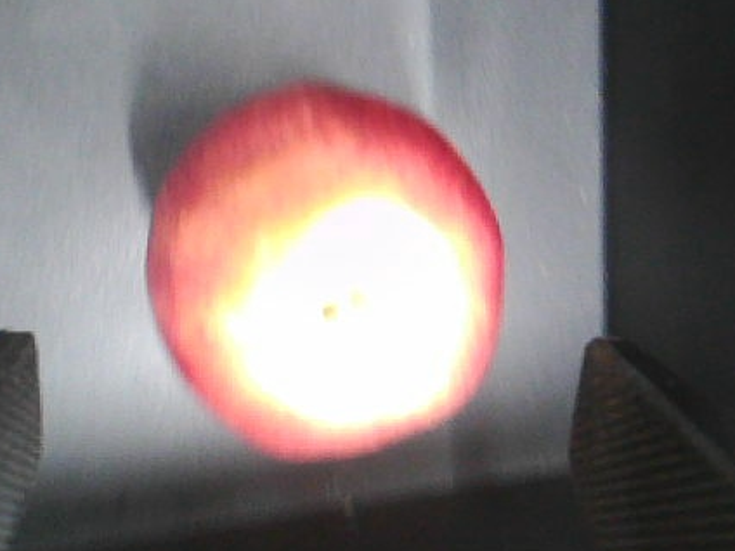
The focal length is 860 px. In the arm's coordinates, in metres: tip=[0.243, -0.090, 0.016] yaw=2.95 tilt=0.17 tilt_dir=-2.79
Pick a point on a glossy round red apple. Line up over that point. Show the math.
Glossy round red apple: pixel (326, 272)
Going straight down, the gripper lands at: (289, 284)
Error right in the picture ~ 0.007 m
Error up in the picture ~ 0.001 m
Picture right, in the arm's axes = (cos(yaw), sin(yaw)) = (cos(2.95), sin(2.95)) = (-0.982, 0.190)
Picture up, in the arm's axes = (-sin(yaw), cos(yaw)) = (-0.190, -0.982)
Move = error right * picture right + error up * picture up = 0.007 * (-0.982, 0.190) + 0.001 * (-0.190, -0.982) = (-0.007, 0.000) m
New position = tip + move = (0.243, -0.090) + (-0.007, 0.000) = (0.236, -0.090) m
Length of the move = sqrt((-0.007)**2 + 0.000**2) = 0.007 m
Lined up before moving (within 0.02 m)? 0.007 < 0.02, so yes
